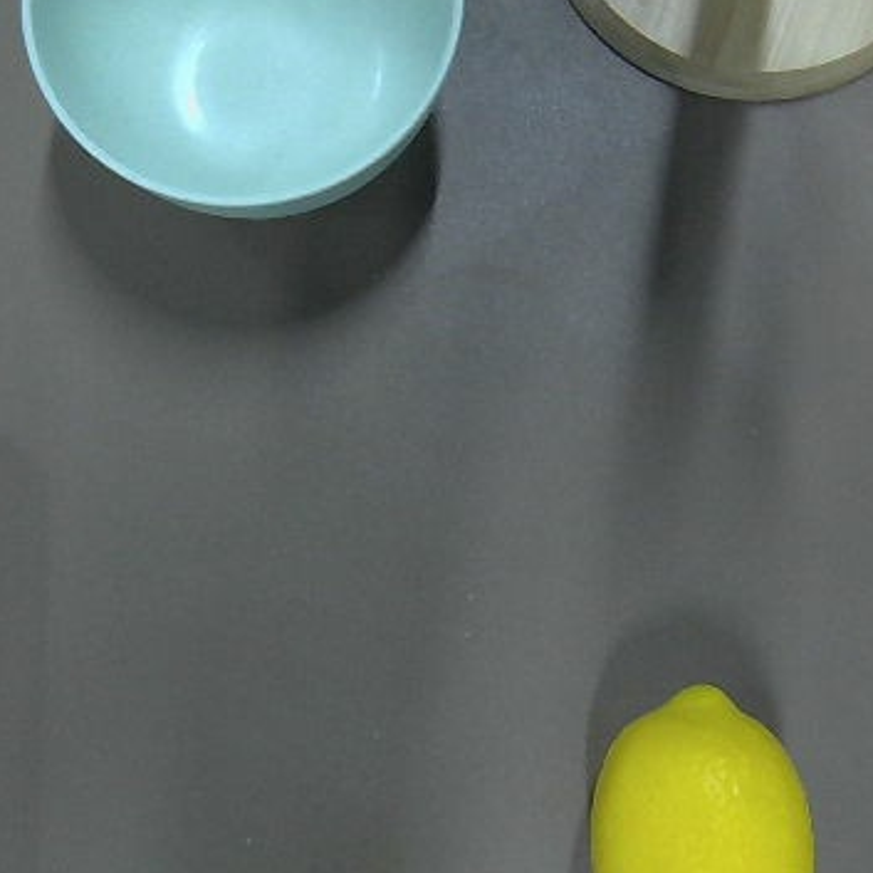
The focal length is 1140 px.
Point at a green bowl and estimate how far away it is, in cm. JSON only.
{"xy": [248, 58], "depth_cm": 39.7}
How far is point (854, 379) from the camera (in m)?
0.389
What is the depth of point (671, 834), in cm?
31.3
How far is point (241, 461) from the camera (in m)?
0.385
